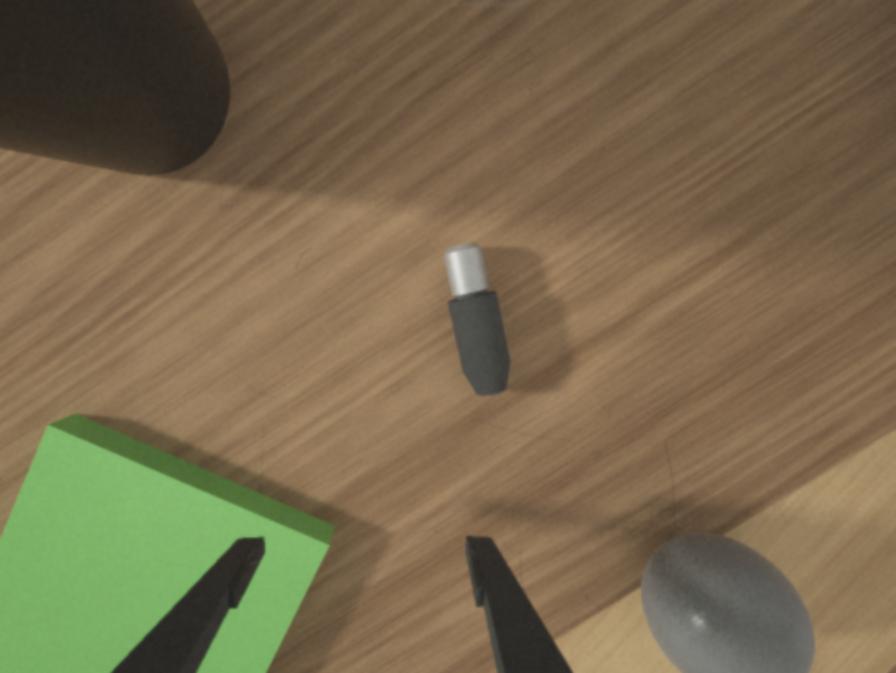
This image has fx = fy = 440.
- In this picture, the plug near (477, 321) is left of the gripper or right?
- Going by the photo, right.
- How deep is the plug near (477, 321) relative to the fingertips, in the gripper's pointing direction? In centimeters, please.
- Approx. 1.8 cm.
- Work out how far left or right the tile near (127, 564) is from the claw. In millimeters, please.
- 68 mm left, roughly.
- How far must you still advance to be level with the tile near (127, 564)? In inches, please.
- It's 0.7 in.
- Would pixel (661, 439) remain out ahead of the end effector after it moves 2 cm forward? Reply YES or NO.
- YES
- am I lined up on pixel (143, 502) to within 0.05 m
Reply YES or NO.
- NO
